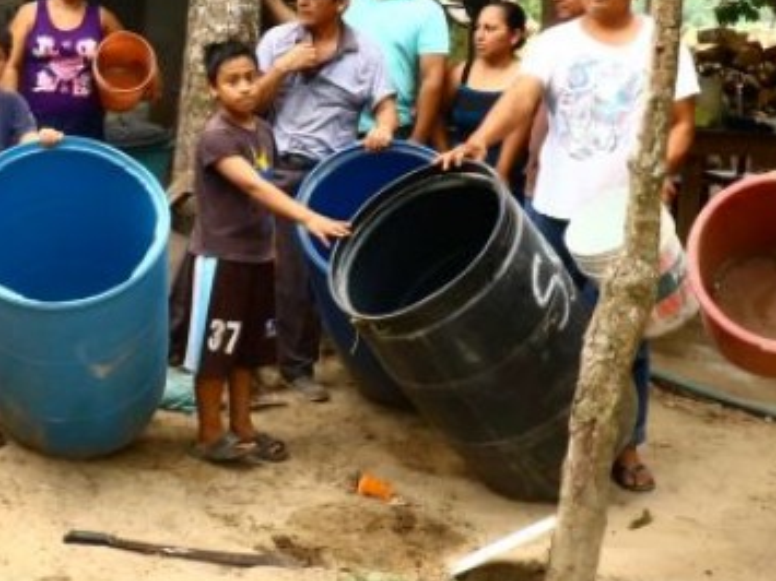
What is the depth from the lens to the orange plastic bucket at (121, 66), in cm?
517.4
